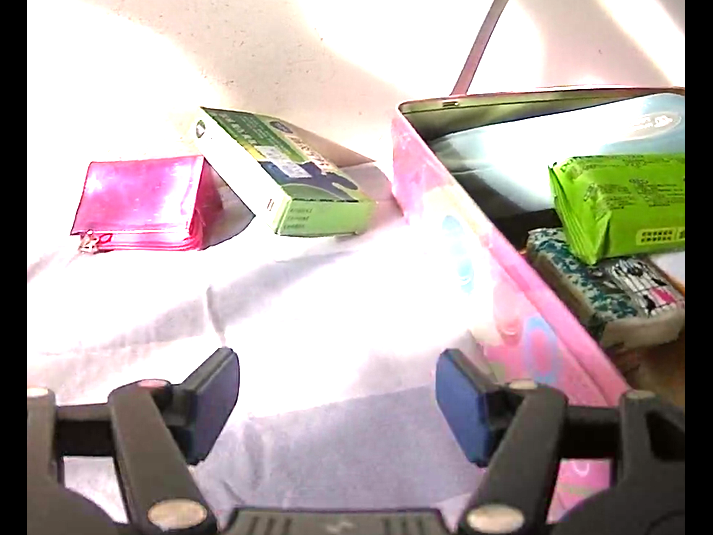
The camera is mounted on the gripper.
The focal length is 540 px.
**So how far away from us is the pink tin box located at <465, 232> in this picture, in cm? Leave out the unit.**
25.9

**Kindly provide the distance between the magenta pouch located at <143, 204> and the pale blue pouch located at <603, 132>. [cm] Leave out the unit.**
31.9

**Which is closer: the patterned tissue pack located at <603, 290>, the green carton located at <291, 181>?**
patterned tissue pack

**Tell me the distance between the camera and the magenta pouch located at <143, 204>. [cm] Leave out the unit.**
34.8

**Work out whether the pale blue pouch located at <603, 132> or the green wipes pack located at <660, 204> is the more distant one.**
pale blue pouch

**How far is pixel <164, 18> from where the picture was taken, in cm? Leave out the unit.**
34.3

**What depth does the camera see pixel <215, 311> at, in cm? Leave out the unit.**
29.6

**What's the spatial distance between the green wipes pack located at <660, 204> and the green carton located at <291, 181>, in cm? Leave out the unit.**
20.7

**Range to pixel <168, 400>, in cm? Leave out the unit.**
10.2

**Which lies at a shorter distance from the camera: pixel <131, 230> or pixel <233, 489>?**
pixel <233, 489>

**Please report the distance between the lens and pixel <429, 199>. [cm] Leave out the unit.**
30.8

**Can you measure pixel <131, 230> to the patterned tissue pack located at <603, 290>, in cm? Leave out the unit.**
28.8

